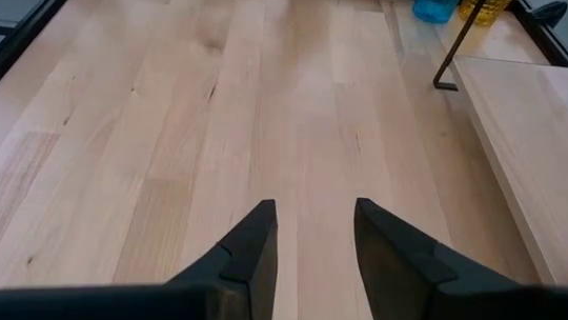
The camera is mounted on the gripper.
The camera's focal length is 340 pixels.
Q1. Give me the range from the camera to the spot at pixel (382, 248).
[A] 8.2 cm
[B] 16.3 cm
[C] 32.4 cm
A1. A

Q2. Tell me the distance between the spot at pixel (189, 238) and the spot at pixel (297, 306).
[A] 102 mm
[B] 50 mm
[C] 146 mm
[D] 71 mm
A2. A

